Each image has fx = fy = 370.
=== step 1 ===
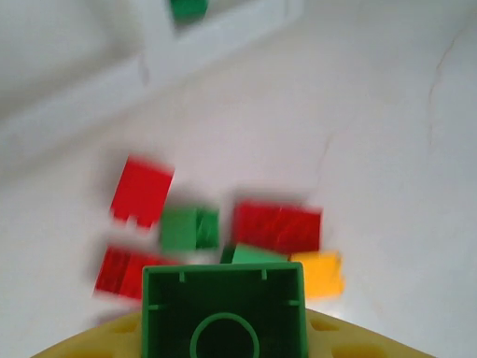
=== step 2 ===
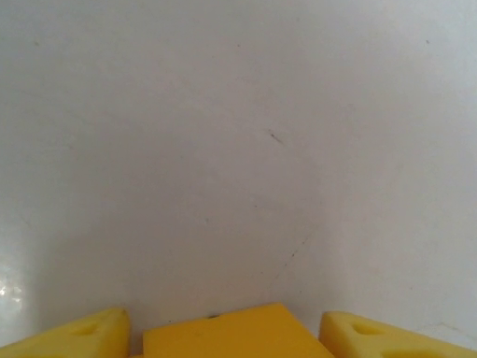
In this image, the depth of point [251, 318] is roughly 9 cm.
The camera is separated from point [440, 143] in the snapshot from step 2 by 12 cm.
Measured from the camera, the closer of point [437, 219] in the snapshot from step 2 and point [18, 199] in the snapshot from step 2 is point [18, 199] in the snapshot from step 2.
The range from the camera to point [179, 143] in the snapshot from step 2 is 9 cm.
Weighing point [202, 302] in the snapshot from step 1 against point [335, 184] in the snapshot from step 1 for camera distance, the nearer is point [202, 302] in the snapshot from step 1.
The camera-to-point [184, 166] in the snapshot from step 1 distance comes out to 28 cm.
